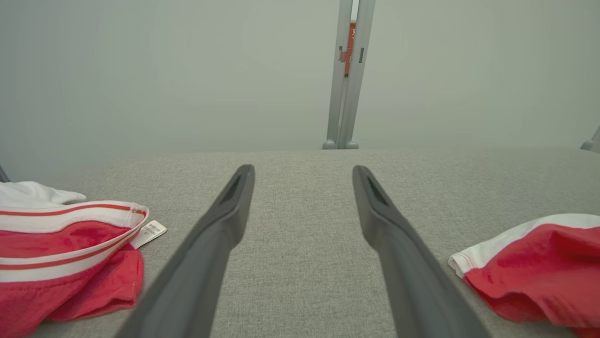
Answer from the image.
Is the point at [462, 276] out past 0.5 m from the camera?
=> Nope.
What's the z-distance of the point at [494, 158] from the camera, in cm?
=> Around 42 cm.
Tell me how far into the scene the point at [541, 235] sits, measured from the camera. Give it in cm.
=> Around 20 cm.
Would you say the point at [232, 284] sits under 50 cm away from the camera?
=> Yep.
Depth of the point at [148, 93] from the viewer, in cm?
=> Around 60 cm.
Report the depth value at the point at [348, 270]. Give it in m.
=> Around 0.22 m.
